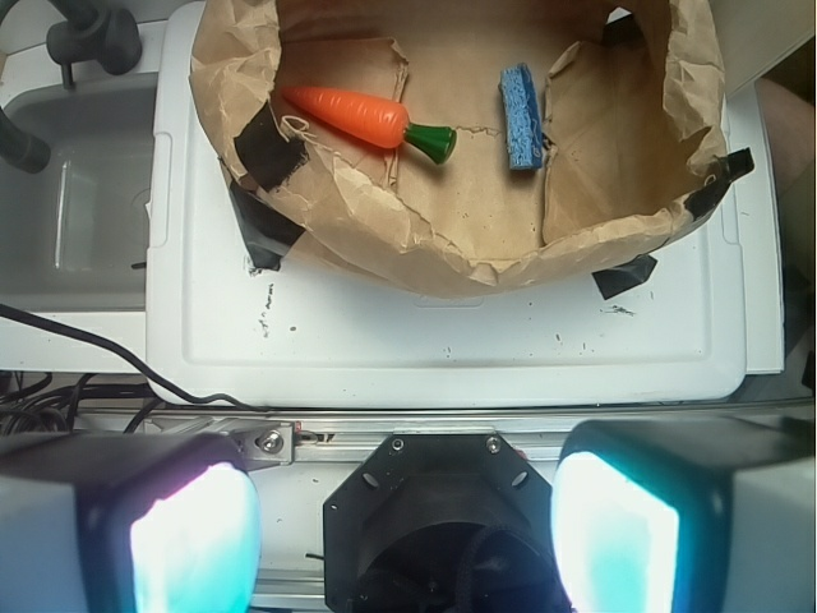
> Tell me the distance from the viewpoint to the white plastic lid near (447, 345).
27.9cm.
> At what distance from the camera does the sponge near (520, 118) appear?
26.7cm.
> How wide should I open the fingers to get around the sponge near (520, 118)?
2.4cm.
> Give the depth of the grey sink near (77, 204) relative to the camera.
33.1cm.
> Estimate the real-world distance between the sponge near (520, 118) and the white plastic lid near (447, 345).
15.5cm.
